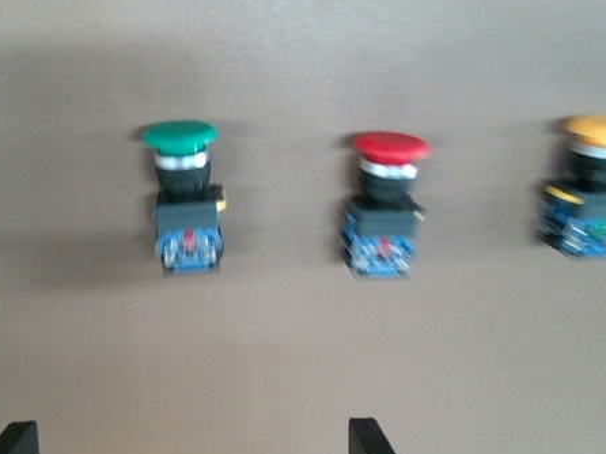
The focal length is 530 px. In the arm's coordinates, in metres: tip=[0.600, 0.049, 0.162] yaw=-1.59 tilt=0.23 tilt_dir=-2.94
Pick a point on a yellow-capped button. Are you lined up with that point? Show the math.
Yellow-capped button: at (594, 186)
Spot straight below the gripper: (193, 270)
Error right in the picture: about 0.225 m
Error up in the picture: about 0.038 m
Picture right, in the arm's axes = (cos(yaw), sin(yaw)) = (cos(-1.59), sin(-1.59)) = (-0.019, -1.000)
Picture up, in the arm's axes = (-sin(yaw), cos(yaw)) = (1.000, -0.019)
Move = error right * picture right + error up * picture up = 0.225 * (-0.019, -1.000) + 0.038 * (1.000, -0.019) = (0.034, -0.226) m
Goal = tip + move = (0.600, 0.049) + (0.034, -0.226) = (0.634, -0.177) m
Length of the move = sqrt(0.034^2 + (-0.226)^2) = 0.229 m
Lined up (within 0.02 m)? 0.229 >= 0.02, so no
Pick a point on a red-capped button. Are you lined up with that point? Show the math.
Red-capped button: at (385, 204)
Spot straight below the gripper: (193, 270)
Error right in the picture: about 0.104 m
Error up in the picture: about 0.032 m
Picture right, in the arm's axes = (cos(yaw), sin(yaw)) = (cos(-1.59), sin(-1.59)) = (-0.019, -1.000)
Picture up, in the arm's axes = (-sin(yaw), cos(yaw)) = (1.000, -0.019)
Move = error right * picture right + error up * picture up = 0.104 * (-0.019, -1.000) + 0.032 * (1.000, -0.019) = (0.030, -0.105) m
Goal = tip + move = (0.600, 0.049) + (0.030, -0.105) = (0.630, -0.056) m
Length of the move = sqrt(0.030^2 + (-0.105)^2) = 0.109 m
Lined up (within 0.02 m)? 0.109 >= 0.02, so no
